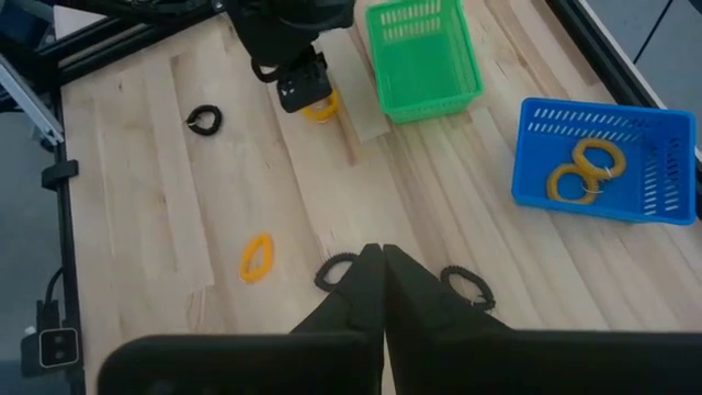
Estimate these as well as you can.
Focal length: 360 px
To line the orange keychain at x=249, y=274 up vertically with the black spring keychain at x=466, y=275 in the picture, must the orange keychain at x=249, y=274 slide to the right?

yes

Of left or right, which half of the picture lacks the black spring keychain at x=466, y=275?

left

